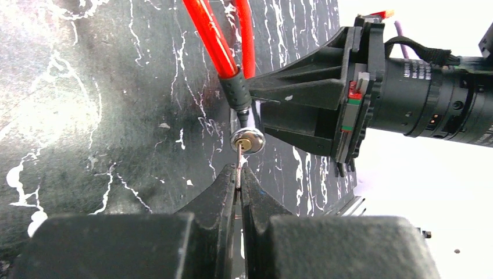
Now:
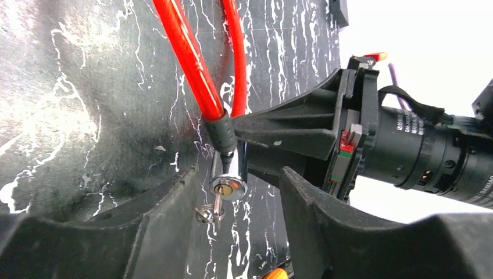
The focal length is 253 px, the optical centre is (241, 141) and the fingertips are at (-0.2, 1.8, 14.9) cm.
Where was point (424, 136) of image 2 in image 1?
[432, 81]
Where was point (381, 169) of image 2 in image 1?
[390, 117]
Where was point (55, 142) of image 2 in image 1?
[56, 123]
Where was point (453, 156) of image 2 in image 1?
[461, 97]
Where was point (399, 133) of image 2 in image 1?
[406, 80]
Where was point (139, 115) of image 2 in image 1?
[140, 93]
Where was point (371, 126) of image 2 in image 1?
[378, 73]
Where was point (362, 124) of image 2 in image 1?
[369, 71]
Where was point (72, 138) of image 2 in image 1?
[73, 118]
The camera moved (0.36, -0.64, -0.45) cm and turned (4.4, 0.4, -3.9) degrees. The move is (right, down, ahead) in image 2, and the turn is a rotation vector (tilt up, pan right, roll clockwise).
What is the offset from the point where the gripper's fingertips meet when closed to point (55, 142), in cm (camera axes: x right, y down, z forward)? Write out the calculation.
Same point in image 1: (56, 123)
Lens distortion: small
Without the rotation = (56, 123) rotated by (-4.4, -0.4, 3.9) degrees = (55, 130)
Disparity in y = 130 - 142 = -12 px
Pixels from centre = 130 - 141 = -11 px
Depth = (focal length · move down - pixels from centre · move ahead) / disparity = (253 · (-0.64) - (-11) · (-0.45)) / (-12) = (-161.92 - 4.95) / (-12) = -166.87 / (-12) = 13.9 cm
Right of the camera ≈ -10.4 cm
Down from the camera ≈ 0.0 cm
From the fingertips = (right, down, depth) - fingertips = (-10.4, 0.0, 13.9) - (-0.2, 1.8, 14.9) = (-10.2, -1.8, -1.0) cm
Between the fingers? no
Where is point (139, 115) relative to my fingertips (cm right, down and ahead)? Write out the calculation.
Same point in image 1: (140, 93)
Lens distortion: small
Without the rotation = (140, 93) rotated by (-4.4, -0.4, 3.9) degrees = (142, 106)
Disparity in y = 106 - 115 = -9 px, too small to triangulate
Depth by eye ≈ 17.7 cm
Right of the camera = (x - centre x) · depth / focal length = (139 - 241) · 17.7 / 253 = -7.1 cm
Down from the camera = (y - centre y) · depth / focal length = (115 - 141) · 17.7 / 253 = -1.8 cm
From the fingertips = (right, down, depth) - fingertips = (-7.1, -1.8, 17.7) - (-0.2, 1.8, 14.9) = (-6.9, -3.6, 2.8) cm
Between the fingers? no
